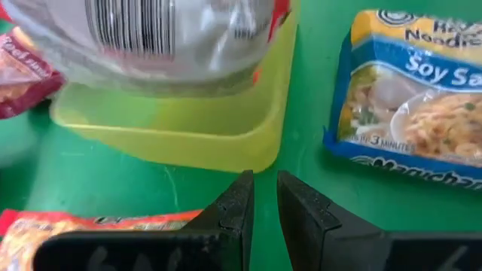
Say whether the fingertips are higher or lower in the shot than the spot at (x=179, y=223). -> higher
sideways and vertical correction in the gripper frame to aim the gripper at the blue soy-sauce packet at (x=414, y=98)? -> right: 8.4 cm, up: 3.0 cm
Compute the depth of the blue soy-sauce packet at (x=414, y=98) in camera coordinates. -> 13.3 cm
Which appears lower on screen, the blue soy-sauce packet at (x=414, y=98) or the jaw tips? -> the jaw tips
